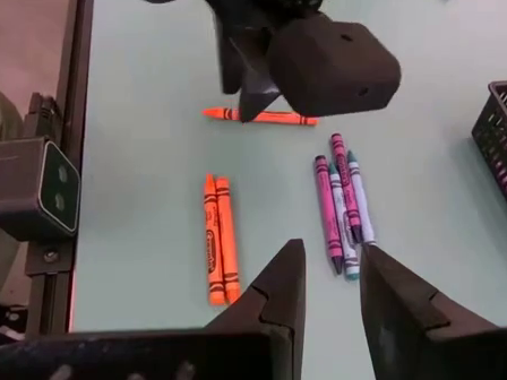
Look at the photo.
How far does the hand have to reach forward to get level with the pale crayon seen at <340, 207>? 14.7 cm
How far does the hand have to reach forward to get level with the purple crayon seen at <333, 241>? 12.6 cm
How far does the hand have to reach forward to get level with the orange crayon seen at <222, 183>? 14.3 cm
Work out how far left or right the pale crayon seen at <340, 207> is from the claw. 1.7 cm right
From the wrist camera view, is the orange crayon seen at <222, 183> on the gripper's left side? (yes/no) yes
